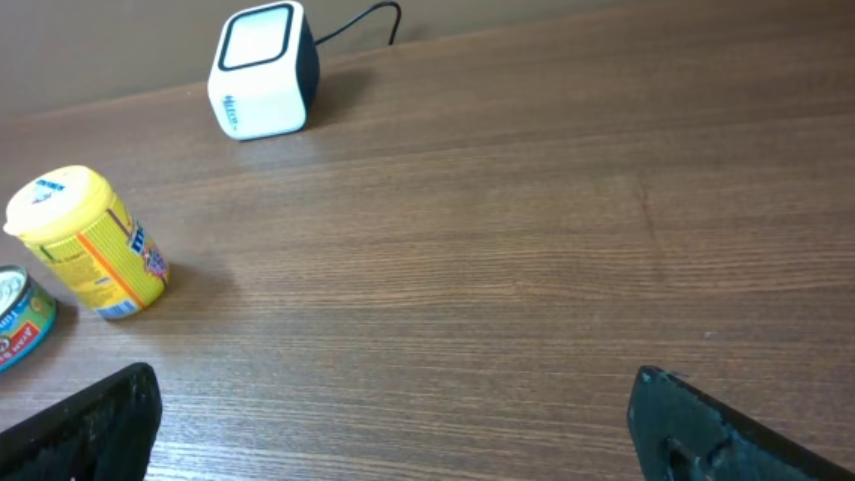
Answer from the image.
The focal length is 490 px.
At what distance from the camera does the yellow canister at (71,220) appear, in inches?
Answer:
I'd estimate 10.8 in.
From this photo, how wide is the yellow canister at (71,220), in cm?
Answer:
Maybe 5.6 cm.
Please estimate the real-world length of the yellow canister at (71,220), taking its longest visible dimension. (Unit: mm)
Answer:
around 101 mm
